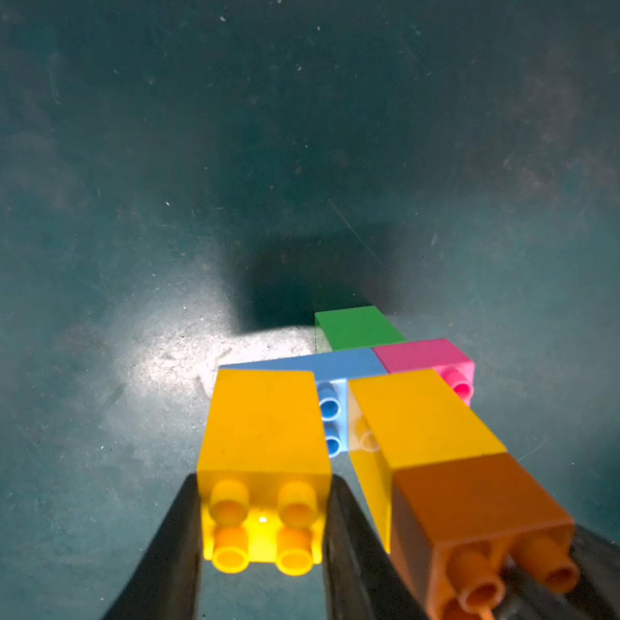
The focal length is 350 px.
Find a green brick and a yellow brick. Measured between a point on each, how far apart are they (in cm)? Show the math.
Green brick: pixel (354, 328), depth: about 15.2 cm
Yellow brick: pixel (264, 463), depth: about 8.3 cm
Gap in the image plane: about 4.8 cm
Depth gap = 15.2 - 8.3 = 6.9 cm
Distance = sqrt(gap in the image plane^2 + depth gap^2) = sqrt(4.8^2 + 6.9^2) = 8.4 cm
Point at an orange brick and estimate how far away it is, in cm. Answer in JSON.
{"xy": [474, 513], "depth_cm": 7.6}
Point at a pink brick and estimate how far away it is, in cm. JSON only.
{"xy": [436, 356], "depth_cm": 12.6}
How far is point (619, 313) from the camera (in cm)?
18.3
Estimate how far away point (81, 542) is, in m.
0.218
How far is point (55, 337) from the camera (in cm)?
17.1
